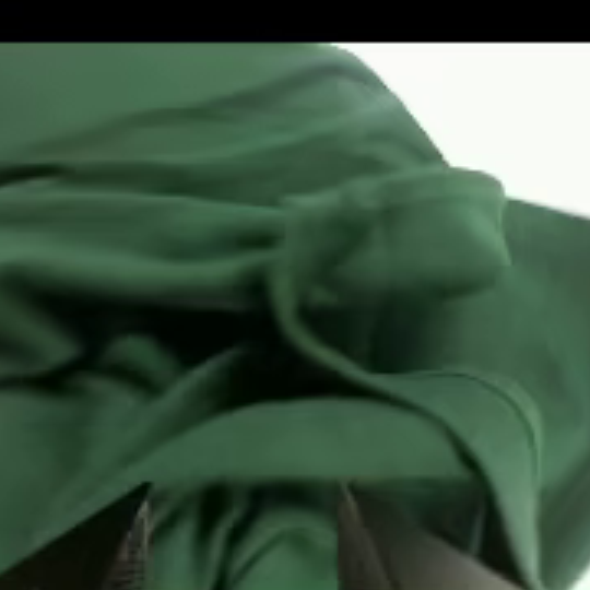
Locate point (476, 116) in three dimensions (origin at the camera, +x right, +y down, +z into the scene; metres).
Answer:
(0.076, -0.075, 0.332)

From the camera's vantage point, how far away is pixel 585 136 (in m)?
0.34

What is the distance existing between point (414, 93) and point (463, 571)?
9.26 inches

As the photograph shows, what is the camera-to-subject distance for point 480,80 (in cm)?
33.6

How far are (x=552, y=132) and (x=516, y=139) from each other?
16 mm

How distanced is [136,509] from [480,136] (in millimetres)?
230

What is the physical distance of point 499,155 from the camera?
0.33m

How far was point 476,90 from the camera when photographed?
33.5cm

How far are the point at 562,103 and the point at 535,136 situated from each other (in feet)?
0.06

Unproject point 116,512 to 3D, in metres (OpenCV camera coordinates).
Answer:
(-0.040, 0.049, 0.164)

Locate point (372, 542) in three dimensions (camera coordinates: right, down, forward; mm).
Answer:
(17, 53, 158)

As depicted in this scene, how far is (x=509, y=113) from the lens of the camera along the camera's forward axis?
335 mm

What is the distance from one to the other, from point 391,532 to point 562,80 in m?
0.25

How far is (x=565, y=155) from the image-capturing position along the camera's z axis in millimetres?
335

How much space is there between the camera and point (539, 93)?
0.34 m

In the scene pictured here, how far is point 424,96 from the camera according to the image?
330 millimetres

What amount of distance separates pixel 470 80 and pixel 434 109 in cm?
2.2

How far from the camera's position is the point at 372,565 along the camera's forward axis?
0.16 metres
